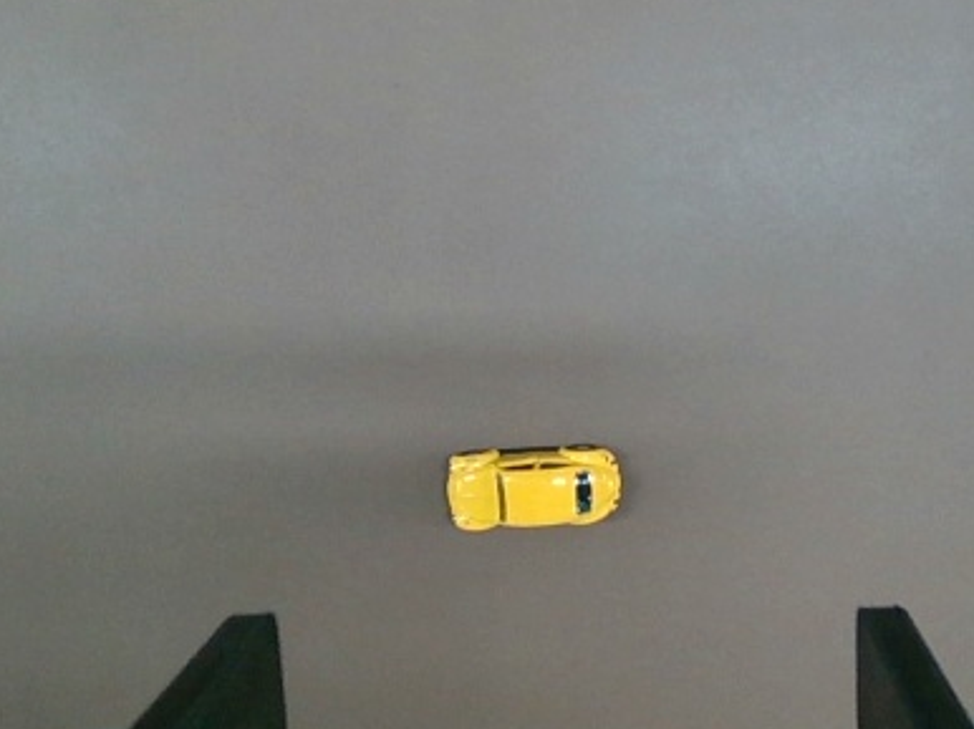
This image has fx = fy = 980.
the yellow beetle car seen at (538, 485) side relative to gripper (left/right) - left
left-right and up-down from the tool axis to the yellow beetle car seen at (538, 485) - left by 4.4 cm / down by 11.6 cm
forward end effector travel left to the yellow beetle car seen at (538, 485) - 40.5 cm
